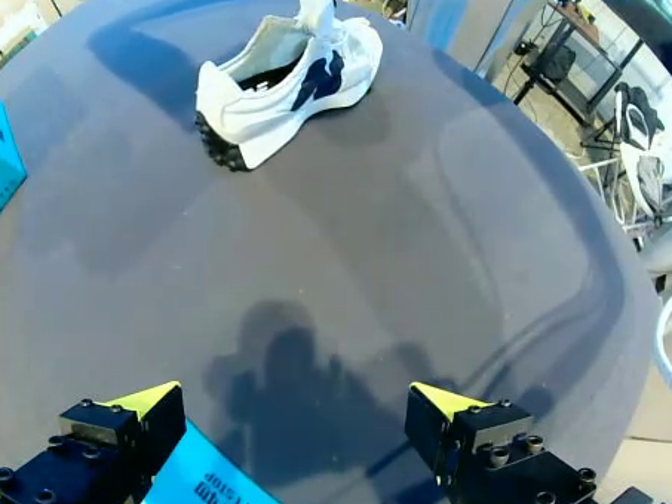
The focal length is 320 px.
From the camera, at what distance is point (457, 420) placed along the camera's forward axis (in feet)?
0.243

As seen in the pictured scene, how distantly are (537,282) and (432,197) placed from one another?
0.174 metres

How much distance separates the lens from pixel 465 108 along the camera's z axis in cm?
40.6

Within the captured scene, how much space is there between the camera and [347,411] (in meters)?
0.267

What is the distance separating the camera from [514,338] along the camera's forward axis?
0.310 meters

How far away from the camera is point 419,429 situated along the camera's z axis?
0.097 m

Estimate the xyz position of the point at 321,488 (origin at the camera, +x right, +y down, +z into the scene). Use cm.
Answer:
(-0.7, 22.6, 23.9)

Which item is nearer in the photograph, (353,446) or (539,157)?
(353,446)

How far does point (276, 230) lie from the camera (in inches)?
12.31

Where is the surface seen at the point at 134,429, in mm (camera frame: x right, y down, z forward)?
(-52, 46, 60)

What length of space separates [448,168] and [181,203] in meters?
0.317

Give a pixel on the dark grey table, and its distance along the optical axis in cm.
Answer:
(419, 248), 32.6 cm

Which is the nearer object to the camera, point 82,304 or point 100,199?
point 82,304

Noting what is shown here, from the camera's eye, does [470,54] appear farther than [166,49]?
Yes

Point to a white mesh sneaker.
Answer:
(287,85)

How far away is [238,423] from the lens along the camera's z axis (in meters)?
0.250

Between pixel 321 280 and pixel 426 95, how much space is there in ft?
1.023

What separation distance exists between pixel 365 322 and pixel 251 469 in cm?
18.2

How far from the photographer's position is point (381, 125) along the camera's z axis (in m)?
0.372
